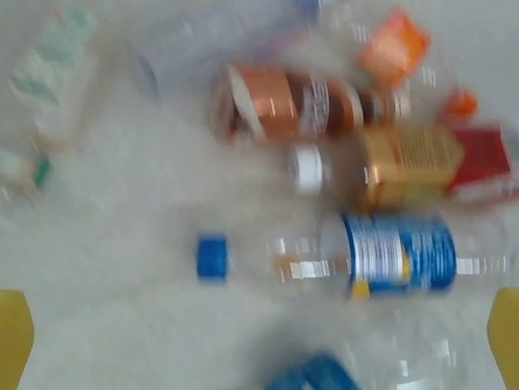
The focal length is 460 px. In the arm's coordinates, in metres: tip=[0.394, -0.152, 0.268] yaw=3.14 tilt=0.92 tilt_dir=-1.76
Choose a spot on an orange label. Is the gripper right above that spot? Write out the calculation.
Orange label: pixel (393, 54)
Where the gripper would land: (173, 344)
Offset right in the image ≈ 0.162 m
Offset up in the image ≈ 0.216 m
Image right, in the arm's axes = (cos(yaw), sin(yaw)) = (cos(3.14), sin(3.14)) = (-1.000, 0.002)
Image up, in the arm's axes = (-sin(yaw), cos(yaw)) = (-0.002, -1.000)
Move = offset right × image right + offset up × image up = 0.162 × (-1.000, 0.002) + 0.216 × (-0.002, -1.000) = (-0.162, -0.216) m
New position = tip + move = (0.394, -0.152) + (-0.162, -0.216) = (0.232, -0.368) m
Length of the move = √((-0.162)² + (-0.216)²) = 0.270 m
Lined up (within 0.02 m)? 0.270 ≥ 0.02, so no
